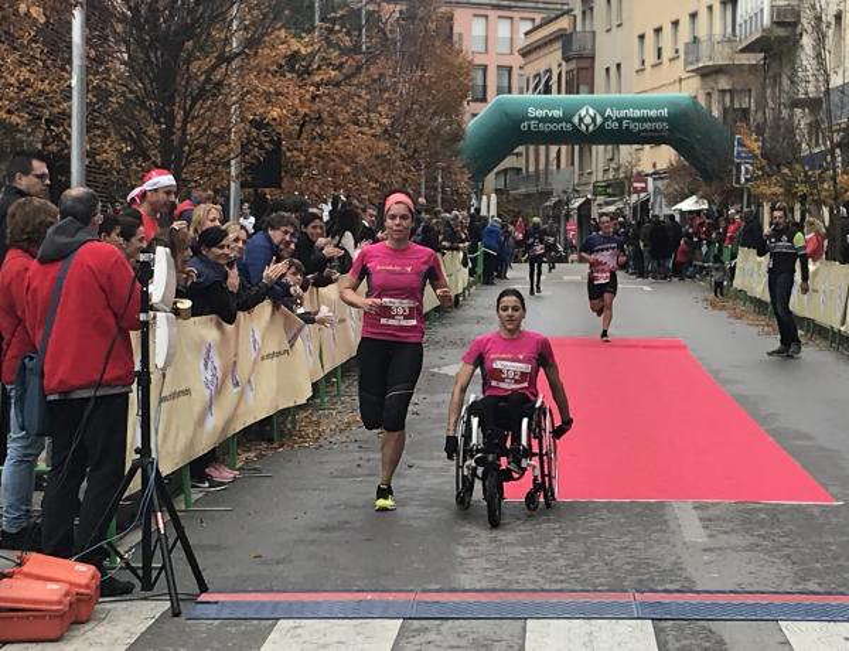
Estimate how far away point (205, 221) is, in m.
10.531
